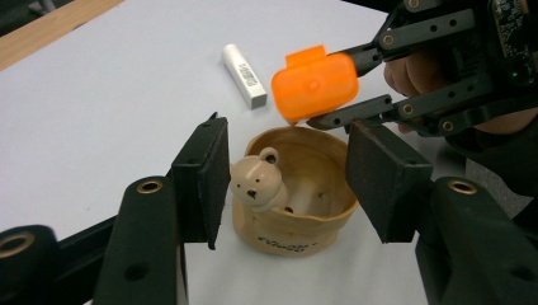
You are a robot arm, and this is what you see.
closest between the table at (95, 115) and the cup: the cup
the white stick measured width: 0.023 meters
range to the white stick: 0.303 meters
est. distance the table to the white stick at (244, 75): 0.161 meters
